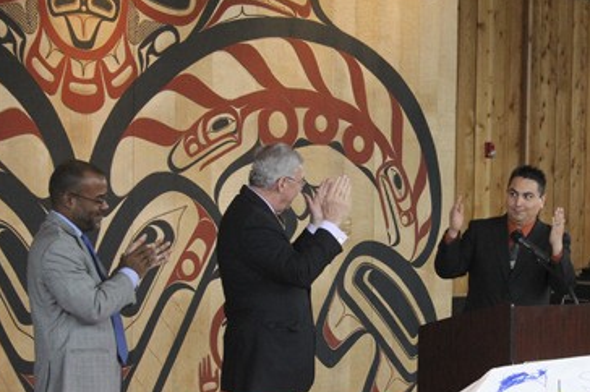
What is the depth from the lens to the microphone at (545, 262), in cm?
476.8
